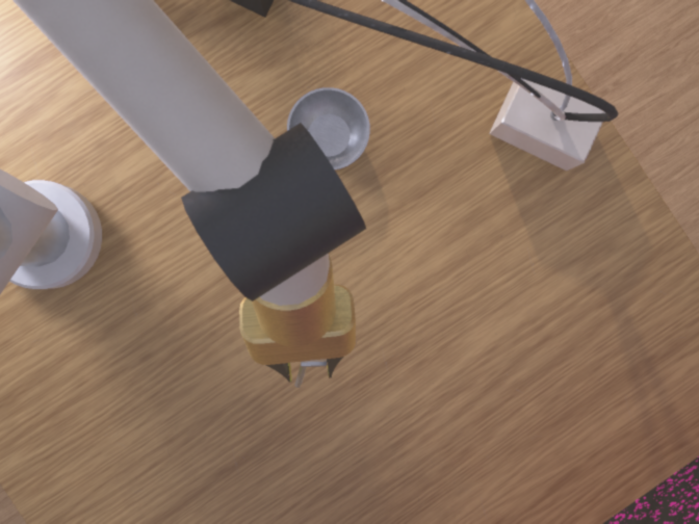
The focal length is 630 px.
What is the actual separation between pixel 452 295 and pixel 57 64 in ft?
1.99

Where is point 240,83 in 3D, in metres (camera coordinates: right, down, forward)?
(-0.145, -0.238, 0.841)

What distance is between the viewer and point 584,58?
1.57 metres

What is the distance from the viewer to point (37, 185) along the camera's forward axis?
2.624 ft

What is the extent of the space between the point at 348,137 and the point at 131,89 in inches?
20.22

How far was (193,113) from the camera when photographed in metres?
0.34

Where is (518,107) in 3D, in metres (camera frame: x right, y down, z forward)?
(0.212, -0.193, 0.780)

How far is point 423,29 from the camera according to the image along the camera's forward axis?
2.776 feet

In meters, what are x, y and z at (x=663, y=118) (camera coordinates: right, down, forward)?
(0.792, -0.363, 1.566)

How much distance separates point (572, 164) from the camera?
2.654 ft

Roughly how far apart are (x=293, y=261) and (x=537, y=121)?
0.52 m

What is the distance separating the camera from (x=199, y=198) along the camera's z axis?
14.08 inches

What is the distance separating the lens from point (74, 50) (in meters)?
0.34

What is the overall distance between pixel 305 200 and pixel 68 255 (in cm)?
55.9

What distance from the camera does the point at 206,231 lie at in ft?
1.14

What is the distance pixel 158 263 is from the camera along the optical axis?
83.5 cm

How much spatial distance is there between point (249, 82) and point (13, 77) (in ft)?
1.01

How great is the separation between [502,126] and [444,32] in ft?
0.69

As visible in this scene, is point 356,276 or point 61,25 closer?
point 61,25
